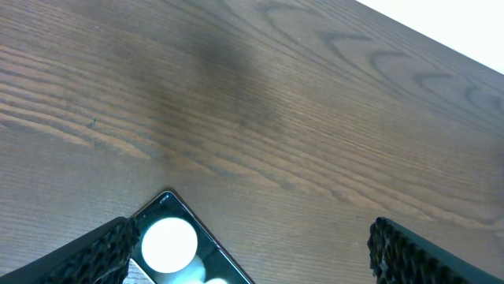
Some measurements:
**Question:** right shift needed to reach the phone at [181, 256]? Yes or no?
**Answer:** no

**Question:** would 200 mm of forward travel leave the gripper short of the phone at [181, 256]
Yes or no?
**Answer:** no

